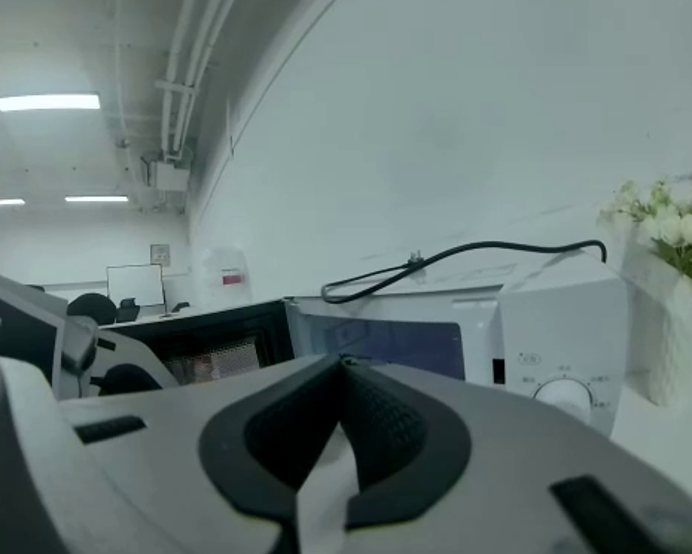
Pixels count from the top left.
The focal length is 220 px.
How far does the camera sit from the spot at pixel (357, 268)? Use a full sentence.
From where the picture was taken, the spot at pixel (357, 268) is about 0.72 m away.

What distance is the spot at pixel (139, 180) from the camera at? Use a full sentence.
In camera coordinates, the spot at pixel (139, 180) has a depth of 3.06 m.

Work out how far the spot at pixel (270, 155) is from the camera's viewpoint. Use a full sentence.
The spot at pixel (270, 155) lies at roughly 1.08 m from the camera.

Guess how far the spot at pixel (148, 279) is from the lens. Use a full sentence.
The spot at pixel (148, 279) has a depth from the camera of 4.10 m.

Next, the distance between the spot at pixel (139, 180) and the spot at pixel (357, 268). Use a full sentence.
In the real scene, the spot at pixel (139, 180) and the spot at pixel (357, 268) are separated by 4.89 m, point to point.

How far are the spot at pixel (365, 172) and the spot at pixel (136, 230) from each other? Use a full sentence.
The straight-line distance between the spot at pixel (365, 172) and the spot at pixel (136, 230) is 5.81 m.

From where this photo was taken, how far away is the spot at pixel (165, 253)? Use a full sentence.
From the viewpoint of this photo, the spot at pixel (165, 253) is 4.32 m away.

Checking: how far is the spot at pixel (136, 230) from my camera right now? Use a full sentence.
From the viewpoint of this photo, the spot at pixel (136, 230) is 3.87 m away.

